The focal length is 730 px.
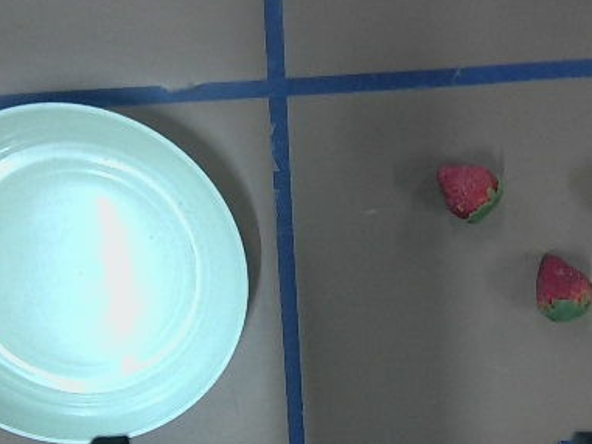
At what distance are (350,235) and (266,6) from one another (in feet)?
0.439

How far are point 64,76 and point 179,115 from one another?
0.212 feet

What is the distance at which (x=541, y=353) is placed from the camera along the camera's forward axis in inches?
17.49

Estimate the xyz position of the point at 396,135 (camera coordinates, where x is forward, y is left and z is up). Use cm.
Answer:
(41.3, -5.7, 4.8)

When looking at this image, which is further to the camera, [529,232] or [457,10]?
[529,232]

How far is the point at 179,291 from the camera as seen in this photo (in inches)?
16.56

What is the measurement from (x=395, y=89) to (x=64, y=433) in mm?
277

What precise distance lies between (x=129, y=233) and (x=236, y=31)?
0.126 m

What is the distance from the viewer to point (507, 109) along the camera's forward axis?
41.2 cm

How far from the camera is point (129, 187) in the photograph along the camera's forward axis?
40.7cm

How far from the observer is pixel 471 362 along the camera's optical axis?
0.444 metres

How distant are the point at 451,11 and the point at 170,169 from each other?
0.571ft

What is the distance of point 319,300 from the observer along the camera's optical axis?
43.2 cm

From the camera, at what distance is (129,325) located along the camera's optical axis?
0.425 m

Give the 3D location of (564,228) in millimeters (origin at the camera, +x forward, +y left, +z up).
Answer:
(428, -158, -4)

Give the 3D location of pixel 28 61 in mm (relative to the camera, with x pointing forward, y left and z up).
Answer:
(398, 144, 86)

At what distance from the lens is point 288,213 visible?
0.420 metres

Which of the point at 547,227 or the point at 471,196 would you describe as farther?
the point at 547,227

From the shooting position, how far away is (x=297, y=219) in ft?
1.381

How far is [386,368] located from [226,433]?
4.28 inches
